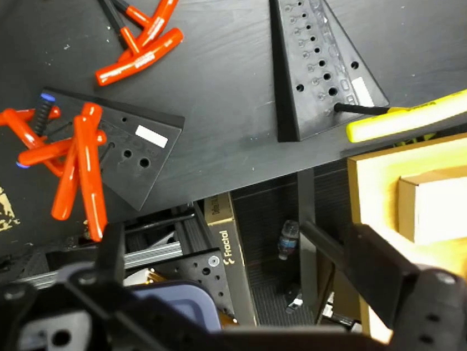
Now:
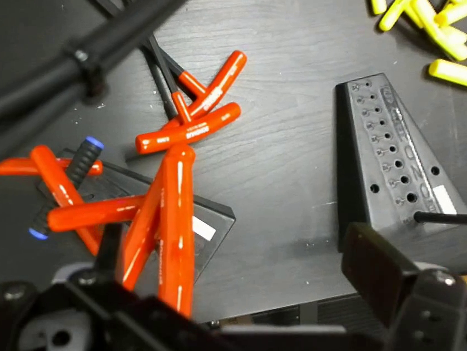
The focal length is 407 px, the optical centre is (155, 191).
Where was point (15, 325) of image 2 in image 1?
on the gripper
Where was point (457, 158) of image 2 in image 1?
[384, 47]
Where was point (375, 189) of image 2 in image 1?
[300, 89]
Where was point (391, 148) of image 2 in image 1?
[316, 50]
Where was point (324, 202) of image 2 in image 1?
[263, 102]
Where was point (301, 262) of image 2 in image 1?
[247, 153]
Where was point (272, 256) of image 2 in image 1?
[222, 151]
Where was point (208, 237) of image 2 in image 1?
[162, 145]
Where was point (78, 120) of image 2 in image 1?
[50, 62]
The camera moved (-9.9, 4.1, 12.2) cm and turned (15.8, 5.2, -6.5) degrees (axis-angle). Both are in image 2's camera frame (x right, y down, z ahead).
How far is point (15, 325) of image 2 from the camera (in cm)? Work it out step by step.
In image 1: it moves with the camera, so can't triangulate
Estimated depth ≈ 9.5 cm
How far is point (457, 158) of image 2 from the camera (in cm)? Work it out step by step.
In image 1: (384, 47)
Lens distortion: small
Without the rotation = (384, 47) rotated by (-15.8, -5.2, 6.5) degrees = (336, 190)
Parallax in x = 336 - 457 = -121 px
Pixels from centre = 336 - 155 = 181 px
Depth = (focal length · move right - pixels from centre · move ahead) / parallax = (407 · (-9.9) - 181 · 12.2) / (-121) = (-4029.3 - 2208.2) / (-121) = -6237.5 / (-121) = 51.5 cm
